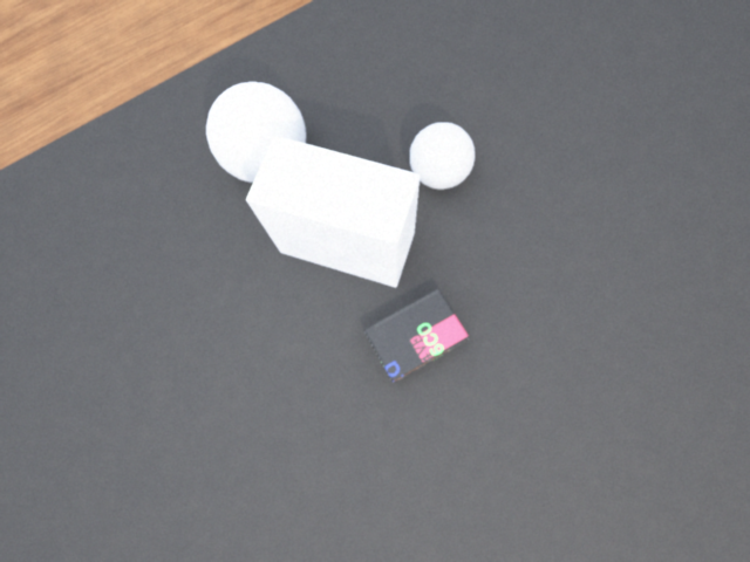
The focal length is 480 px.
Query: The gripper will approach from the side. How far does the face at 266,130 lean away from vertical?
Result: 51°
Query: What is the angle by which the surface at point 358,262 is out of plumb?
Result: 0°
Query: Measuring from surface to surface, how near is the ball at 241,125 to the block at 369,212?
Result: 1.0 centimeters
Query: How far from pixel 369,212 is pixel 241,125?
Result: 9.7 centimeters
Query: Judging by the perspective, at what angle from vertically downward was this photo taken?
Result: 17°
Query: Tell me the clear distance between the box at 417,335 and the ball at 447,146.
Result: 6.3 centimeters
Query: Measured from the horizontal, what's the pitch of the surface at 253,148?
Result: 50°
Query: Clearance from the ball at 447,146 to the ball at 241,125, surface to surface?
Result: 6.6 centimeters
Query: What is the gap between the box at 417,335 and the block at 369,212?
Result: 1.5 centimeters
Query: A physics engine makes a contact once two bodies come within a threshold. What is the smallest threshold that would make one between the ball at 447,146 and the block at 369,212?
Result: 2.6 centimeters
